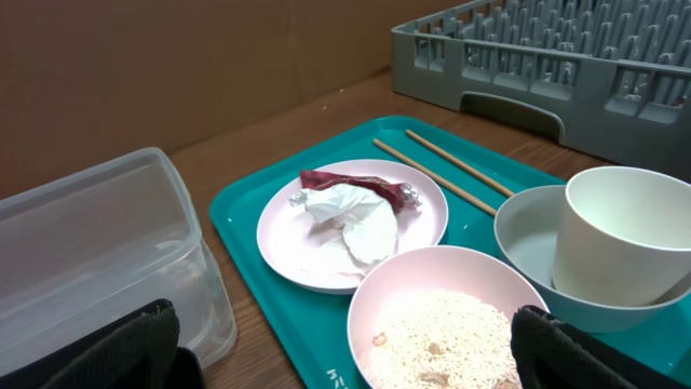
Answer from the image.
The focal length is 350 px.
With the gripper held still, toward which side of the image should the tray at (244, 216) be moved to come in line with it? right
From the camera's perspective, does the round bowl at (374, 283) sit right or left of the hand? right
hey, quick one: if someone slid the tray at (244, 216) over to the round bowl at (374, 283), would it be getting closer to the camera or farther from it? closer
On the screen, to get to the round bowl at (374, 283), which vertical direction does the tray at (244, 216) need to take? down
